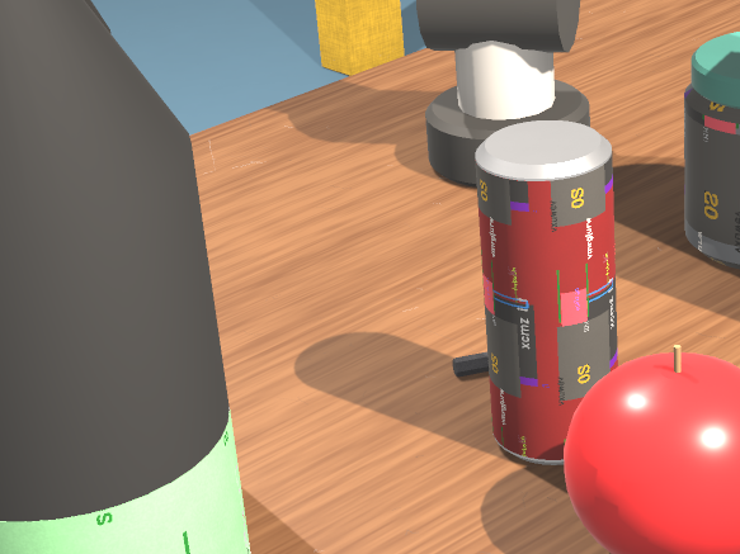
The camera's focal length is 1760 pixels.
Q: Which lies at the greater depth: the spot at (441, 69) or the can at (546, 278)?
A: the spot at (441, 69)
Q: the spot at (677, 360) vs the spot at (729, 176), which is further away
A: the spot at (729, 176)
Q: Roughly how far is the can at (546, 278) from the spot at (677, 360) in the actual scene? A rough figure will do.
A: 74 mm
